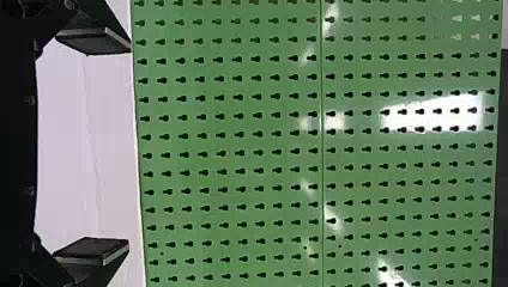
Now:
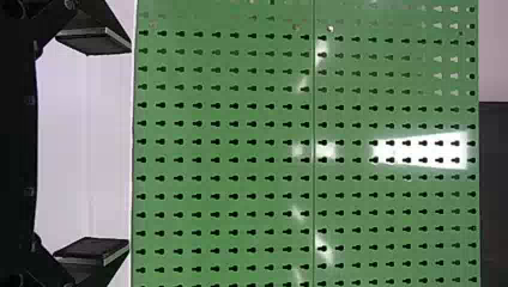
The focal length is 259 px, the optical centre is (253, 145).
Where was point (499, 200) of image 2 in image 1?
out of view
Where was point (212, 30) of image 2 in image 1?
out of view
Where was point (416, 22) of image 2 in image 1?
out of view
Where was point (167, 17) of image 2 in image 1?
out of view
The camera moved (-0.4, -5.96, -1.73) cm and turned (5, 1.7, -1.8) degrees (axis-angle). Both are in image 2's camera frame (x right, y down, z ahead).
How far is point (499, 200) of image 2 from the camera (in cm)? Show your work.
Match in image 1: out of view, so can't triangulate
Depth: about 85.0 cm
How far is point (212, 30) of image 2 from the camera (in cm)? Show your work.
Match in image 1: out of view, so can't triangulate
Depth: about 72.5 cm
